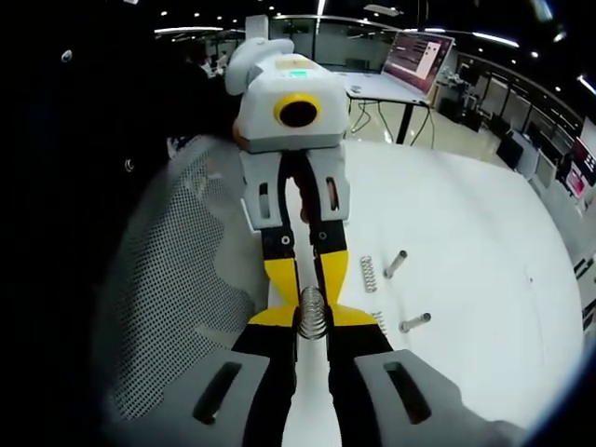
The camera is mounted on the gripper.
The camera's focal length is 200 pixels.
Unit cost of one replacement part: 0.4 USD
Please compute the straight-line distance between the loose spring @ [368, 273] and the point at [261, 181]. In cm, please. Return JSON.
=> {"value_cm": 20.3}
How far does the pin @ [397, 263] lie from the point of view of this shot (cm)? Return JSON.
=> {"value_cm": 23.0}
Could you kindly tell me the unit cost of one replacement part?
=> The unit cost of one replacement part is 0.4 USD.
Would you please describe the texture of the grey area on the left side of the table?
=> It has a mesh-like texture covered in small, regular dots or holes.
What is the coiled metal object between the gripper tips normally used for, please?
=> Absorbing or storing mechanical force
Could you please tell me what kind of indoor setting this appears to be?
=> An office or lab
